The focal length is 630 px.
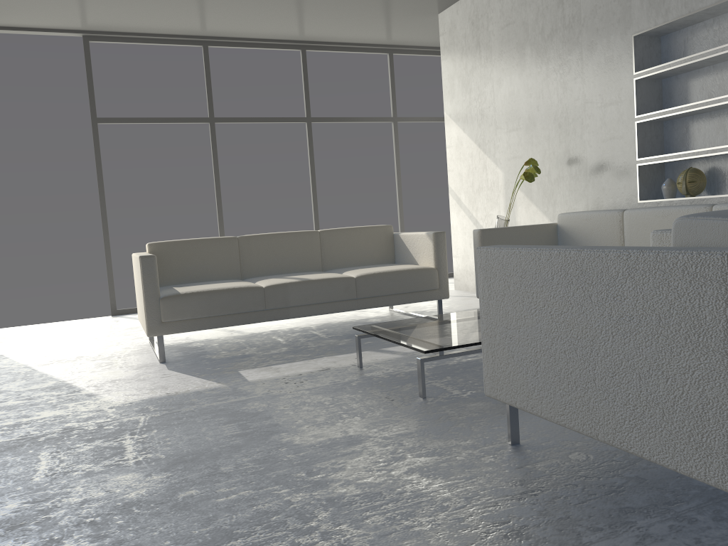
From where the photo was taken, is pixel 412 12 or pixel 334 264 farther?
pixel 412 12

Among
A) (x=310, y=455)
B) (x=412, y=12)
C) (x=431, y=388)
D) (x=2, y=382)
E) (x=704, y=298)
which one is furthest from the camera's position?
(x=412, y=12)

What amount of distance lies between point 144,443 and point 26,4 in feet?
13.6

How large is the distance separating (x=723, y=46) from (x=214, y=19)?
394cm

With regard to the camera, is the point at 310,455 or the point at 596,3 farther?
the point at 596,3

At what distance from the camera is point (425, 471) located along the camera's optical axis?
1717 millimetres

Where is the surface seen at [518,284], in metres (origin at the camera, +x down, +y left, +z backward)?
(0.03, -0.40, -1.64)

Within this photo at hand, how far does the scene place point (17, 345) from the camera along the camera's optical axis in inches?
174

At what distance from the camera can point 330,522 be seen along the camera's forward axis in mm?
1464

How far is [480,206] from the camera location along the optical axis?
535 centimetres

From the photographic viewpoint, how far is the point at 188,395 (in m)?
2.70

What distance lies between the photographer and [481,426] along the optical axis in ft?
6.71

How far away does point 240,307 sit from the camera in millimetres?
3562

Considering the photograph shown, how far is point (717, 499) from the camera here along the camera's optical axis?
56.8 inches

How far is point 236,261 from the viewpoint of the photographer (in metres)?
4.15

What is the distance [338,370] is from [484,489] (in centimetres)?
147

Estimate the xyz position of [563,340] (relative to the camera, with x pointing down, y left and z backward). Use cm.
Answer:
(16, -47, -150)

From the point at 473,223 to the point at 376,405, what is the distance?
338cm

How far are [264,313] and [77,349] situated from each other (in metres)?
1.37

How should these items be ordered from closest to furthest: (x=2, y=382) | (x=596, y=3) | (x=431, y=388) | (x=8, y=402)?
(x=431, y=388) → (x=8, y=402) → (x=2, y=382) → (x=596, y=3)

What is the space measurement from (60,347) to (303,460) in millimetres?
2973

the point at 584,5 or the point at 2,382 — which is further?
the point at 584,5

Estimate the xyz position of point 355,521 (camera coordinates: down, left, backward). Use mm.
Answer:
(575, 21, -1459)
